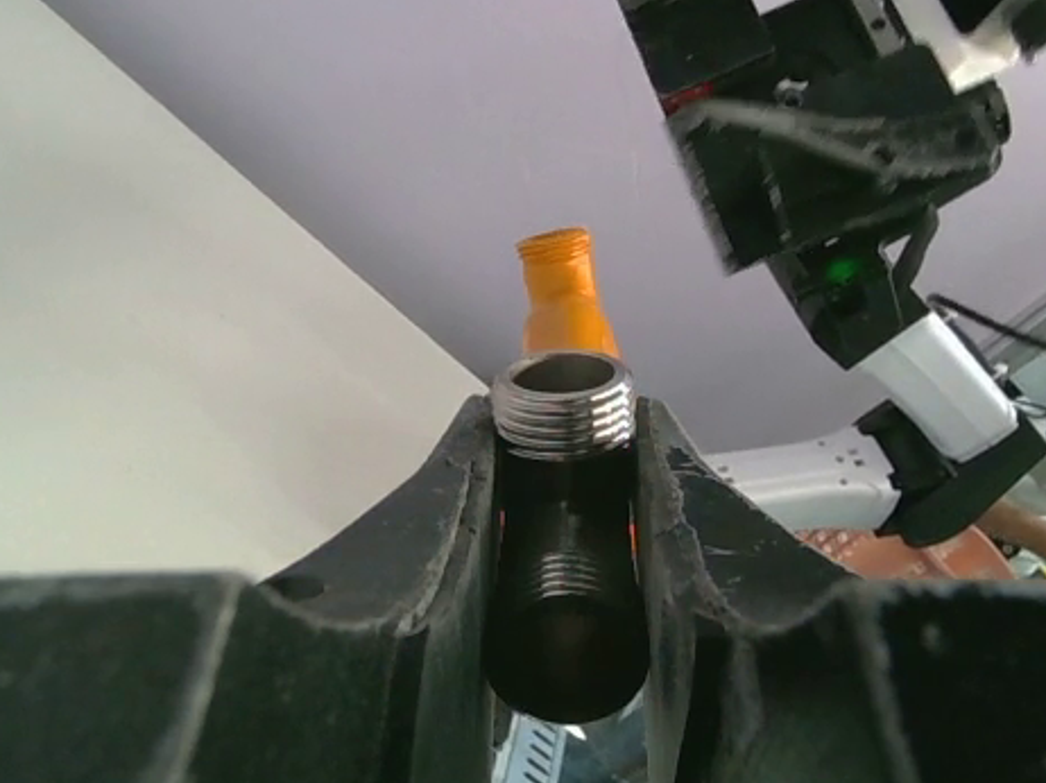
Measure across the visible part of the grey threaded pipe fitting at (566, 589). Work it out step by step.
Physical size ≈ 5.3 cm
Edge pixels: (566, 351), (566, 723)
Size in pixels = 723 − 351 = 372 px
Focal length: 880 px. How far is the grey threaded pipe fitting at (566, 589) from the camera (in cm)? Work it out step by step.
Depth = focal length × physical size / size in pixels = 880 × 5.3 / 372 = 12.5 cm
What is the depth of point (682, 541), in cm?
8.7
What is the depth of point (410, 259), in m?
0.867
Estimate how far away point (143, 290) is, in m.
0.610
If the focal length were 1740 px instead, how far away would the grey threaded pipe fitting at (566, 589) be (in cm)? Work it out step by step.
Depth = focal length × physical size / size in pixels = 1740 × 5.3 / 372 = 24.8 cm
